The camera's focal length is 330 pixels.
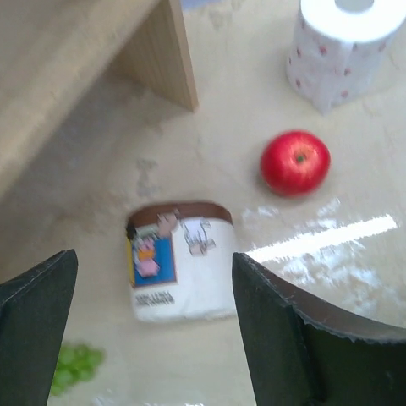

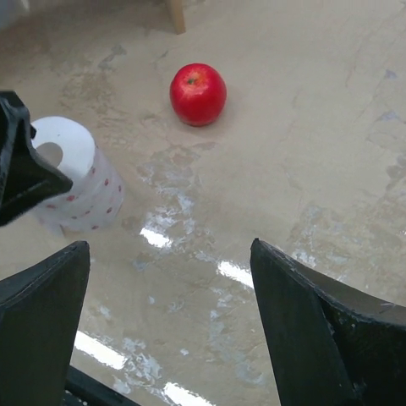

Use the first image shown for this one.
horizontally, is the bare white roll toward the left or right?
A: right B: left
A

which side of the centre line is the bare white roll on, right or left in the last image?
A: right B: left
B

